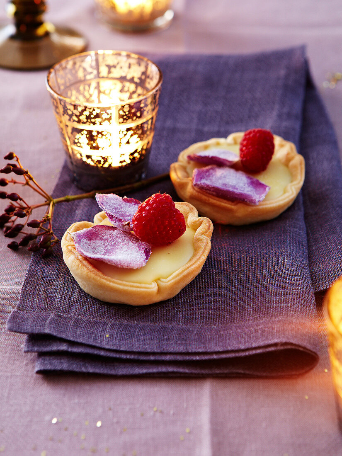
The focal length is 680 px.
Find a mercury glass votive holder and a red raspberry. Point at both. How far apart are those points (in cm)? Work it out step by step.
Mercury glass votive holder: at (105, 115), depth ≈ 31.4 cm
Red raspberry: at (158, 220), depth ≈ 28.5 cm
Gap in the image plane ≈ 5.5 cm
Depth gap = 31.4 − 28.5 = 2.9 cm
Total distance = √(gap in the image plane² + depth gap²) = √(5.5² + 2.9²) = 6.2 cm
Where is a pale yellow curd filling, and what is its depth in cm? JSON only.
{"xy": [265, 177], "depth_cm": 33.9}
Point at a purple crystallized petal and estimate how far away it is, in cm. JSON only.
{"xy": [112, 246], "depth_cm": 29.0}
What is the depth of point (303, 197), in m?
0.350
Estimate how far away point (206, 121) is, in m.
0.397
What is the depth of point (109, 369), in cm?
26.6
